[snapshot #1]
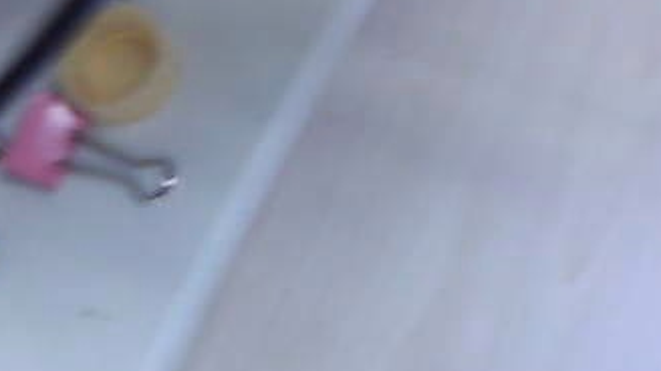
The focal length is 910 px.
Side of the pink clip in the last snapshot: left.
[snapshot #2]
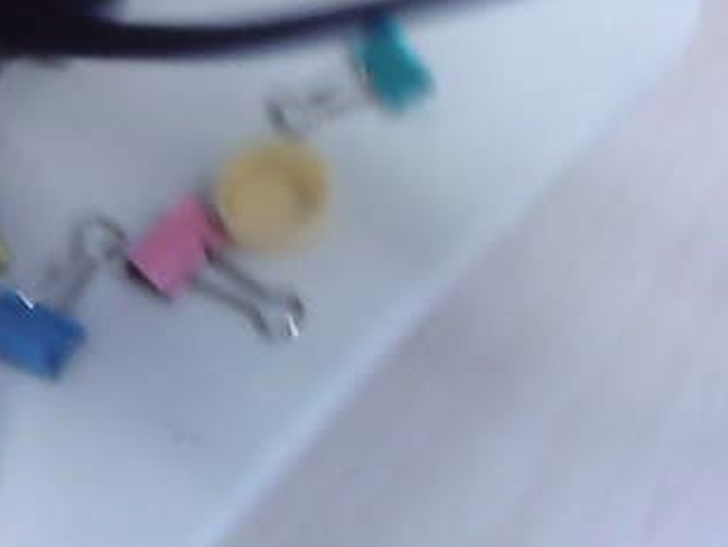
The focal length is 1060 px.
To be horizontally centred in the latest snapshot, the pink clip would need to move right.
